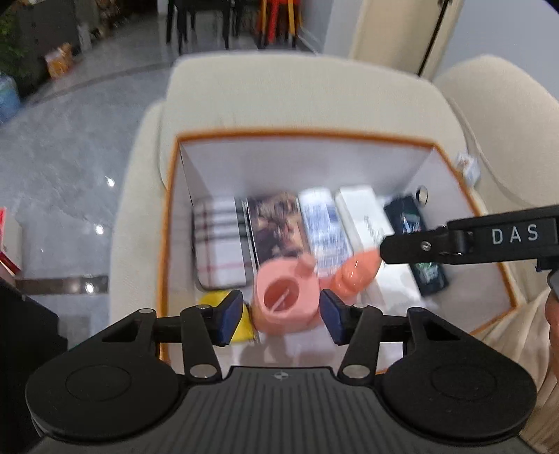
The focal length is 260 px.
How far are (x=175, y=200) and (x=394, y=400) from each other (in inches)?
8.05

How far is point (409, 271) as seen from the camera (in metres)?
0.271

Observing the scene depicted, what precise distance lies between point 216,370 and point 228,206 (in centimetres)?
23.6

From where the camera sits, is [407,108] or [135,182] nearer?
[135,182]

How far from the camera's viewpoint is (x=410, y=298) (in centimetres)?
25.4

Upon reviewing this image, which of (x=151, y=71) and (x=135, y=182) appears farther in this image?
(x=151, y=71)

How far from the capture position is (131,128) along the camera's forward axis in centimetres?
103.6

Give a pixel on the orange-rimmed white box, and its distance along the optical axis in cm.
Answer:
(307, 134), 23.7 cm

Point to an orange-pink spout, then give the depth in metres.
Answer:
(356,275), 0.178 metres

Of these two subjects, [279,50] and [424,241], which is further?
[279,50]

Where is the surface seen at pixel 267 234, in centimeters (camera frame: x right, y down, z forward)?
(-1.8, 0.3, 27.1)

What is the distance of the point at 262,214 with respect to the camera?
0.283m

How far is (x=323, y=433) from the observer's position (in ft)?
0.135

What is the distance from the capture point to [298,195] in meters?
0.309

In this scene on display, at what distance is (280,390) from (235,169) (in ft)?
0.766

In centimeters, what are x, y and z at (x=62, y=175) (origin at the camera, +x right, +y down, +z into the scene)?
(-99.4, -25.1, 83.6)

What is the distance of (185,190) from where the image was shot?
24.7 cm

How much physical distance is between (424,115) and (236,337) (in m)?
0.520

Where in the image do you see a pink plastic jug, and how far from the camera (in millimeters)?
(286,300), 199 millimeters

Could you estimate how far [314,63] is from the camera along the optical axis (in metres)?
0.415
